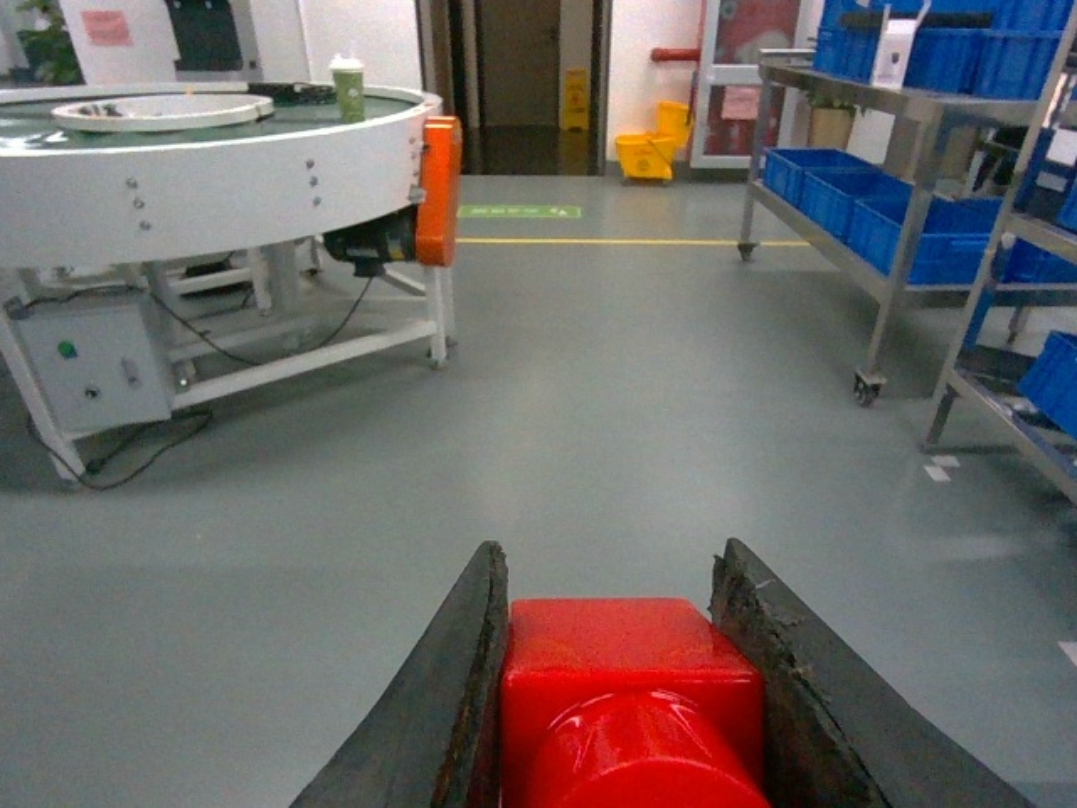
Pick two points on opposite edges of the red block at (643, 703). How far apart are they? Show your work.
Real span ≈ 3.0 cm
Edge pixels: (502, 703), (761, 703)
Span in pixels = 761 - 502 = 259 px
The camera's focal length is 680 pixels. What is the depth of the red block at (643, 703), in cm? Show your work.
Distance from the camera = focal length · real span / span in pixels = 680 · 3.0 / 259 = 7.9 cm
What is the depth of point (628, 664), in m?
0.080
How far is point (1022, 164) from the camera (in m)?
1.559
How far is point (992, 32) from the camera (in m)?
1.943
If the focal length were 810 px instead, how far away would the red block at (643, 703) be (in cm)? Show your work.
Distance from the camera = focal length · real span / span in pixels = 810 · 3.0 / 259 = 9.4 cm
